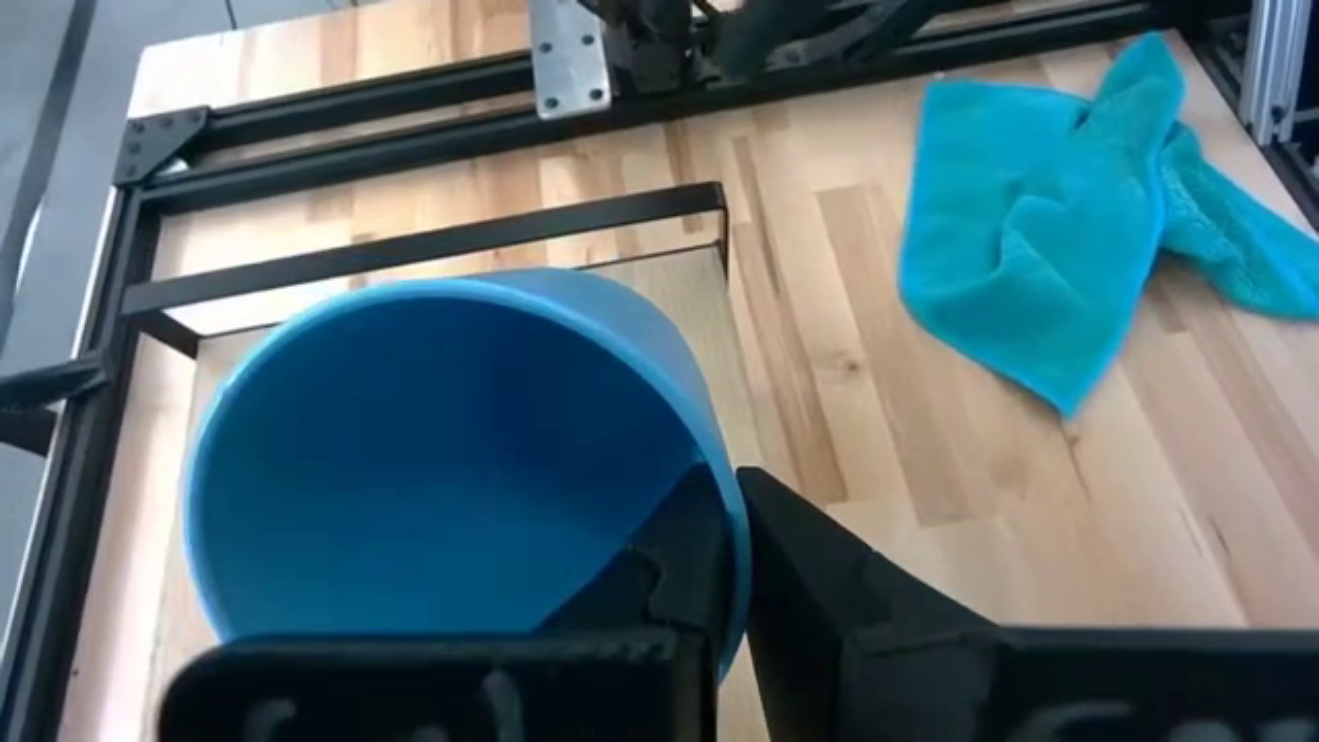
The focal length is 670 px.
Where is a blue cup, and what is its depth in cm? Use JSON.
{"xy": [460, 425], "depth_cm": 14.5}
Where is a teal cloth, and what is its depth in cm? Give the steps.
Pixel: (1068, 184)
Edges: (899, 290), (1209, 167)
Size in the image = √((1209 - 899)² + (290 - 167)²) = 334 px
Physical size ≈ 20.1 cm
Depth = focal length · physical size / size in the image = 670 · 20.1 / 334 = 40.3 cm
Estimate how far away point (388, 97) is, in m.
0.477
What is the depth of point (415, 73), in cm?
48.2
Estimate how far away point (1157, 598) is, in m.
0.316
